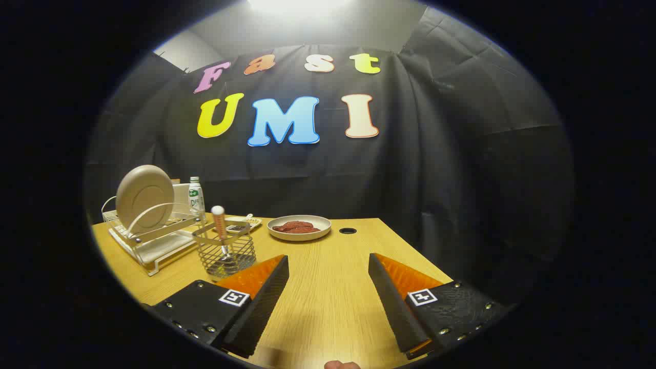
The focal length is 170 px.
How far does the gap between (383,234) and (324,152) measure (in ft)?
1.651

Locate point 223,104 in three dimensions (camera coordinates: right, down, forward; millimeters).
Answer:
(-628, -575, 687)

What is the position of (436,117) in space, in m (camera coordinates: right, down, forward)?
(0.504, -0.411, 0.620)

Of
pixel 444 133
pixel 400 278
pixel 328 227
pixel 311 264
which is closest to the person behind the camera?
pixel 400 278

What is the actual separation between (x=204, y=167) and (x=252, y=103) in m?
0.471

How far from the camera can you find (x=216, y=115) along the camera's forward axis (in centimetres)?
68.6

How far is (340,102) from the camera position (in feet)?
2.465

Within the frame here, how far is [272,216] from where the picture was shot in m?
0.748

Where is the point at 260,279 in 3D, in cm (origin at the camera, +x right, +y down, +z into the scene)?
(-5.0, 7.1, 9.5)

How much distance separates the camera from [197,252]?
10.42 inches

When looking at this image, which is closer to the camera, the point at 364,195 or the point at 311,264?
the point at 311,264

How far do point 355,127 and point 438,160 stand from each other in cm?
42.8

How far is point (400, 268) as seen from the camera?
0.362ft

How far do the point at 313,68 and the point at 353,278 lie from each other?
1.120 m

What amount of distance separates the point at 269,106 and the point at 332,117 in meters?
0.336

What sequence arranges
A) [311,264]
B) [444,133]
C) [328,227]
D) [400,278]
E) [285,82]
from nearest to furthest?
1. [400,278]
2. [311,264]
3. [328,227]
4. [444,133]
5. [285,82]

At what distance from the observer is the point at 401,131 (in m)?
0.740

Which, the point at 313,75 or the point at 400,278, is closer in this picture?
the point at 400,278

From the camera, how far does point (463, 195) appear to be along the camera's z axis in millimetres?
532

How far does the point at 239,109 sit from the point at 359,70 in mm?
750

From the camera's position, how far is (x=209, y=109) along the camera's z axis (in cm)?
67.7

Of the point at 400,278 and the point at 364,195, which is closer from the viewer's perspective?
the point at 400,278

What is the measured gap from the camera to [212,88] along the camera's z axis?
668mm
